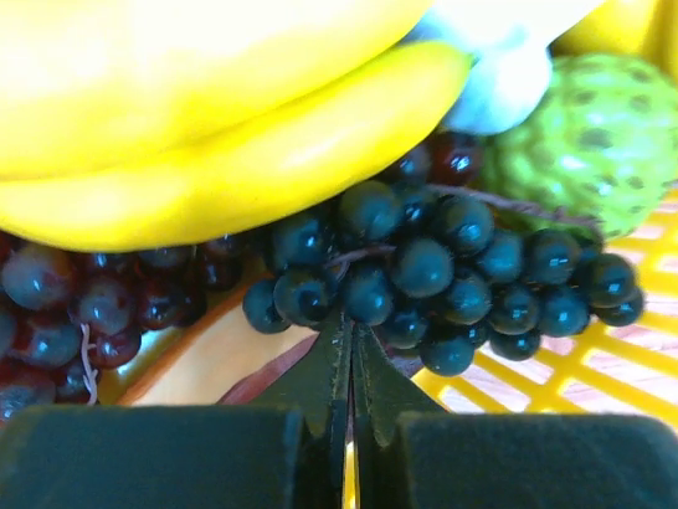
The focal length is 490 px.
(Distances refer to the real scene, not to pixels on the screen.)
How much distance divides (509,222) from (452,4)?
0.257 ft

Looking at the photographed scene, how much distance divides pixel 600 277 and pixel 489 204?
1.82 inches

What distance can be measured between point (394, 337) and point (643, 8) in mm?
152

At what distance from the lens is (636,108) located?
0.510 feet

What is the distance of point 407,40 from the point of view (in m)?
0.141

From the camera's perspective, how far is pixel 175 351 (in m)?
0.164

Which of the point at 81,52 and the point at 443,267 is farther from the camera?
the point at 443,267

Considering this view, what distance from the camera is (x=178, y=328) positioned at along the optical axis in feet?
0.570

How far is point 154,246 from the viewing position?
0.133 metres

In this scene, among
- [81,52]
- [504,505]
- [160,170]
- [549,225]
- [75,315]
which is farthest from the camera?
[549,225]

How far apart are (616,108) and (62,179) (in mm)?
163

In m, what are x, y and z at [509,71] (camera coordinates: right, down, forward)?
(0.053, -0.056, 0.149)

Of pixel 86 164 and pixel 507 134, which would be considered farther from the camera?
pixel 507 134

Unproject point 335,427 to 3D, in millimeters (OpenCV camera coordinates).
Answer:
(0, 27, 73)

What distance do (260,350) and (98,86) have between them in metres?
0.105

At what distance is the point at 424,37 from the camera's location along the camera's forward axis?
0.143 metres

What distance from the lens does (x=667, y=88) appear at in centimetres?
16.1

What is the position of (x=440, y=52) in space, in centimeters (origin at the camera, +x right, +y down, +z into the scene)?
(2.8, -5.5, 13.3)

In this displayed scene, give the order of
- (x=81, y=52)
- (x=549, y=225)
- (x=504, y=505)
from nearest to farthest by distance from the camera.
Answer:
(x=504, y=505) < (x=81, y=52) < (x=549, y=225)

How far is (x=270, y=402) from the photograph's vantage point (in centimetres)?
8.2

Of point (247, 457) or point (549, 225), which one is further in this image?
point (549, 225)

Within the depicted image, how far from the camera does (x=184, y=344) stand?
0.165 m

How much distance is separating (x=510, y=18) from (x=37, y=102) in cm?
13.3
